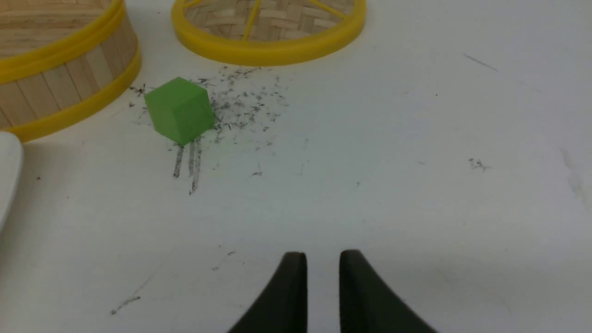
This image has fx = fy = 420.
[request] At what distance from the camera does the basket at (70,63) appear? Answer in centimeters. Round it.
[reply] 32 centimeters.
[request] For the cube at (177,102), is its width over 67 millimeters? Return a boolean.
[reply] False
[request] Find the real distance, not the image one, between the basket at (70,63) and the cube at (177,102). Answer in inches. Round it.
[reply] 4 inches.
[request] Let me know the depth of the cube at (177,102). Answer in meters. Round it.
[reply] 0.31 meters.
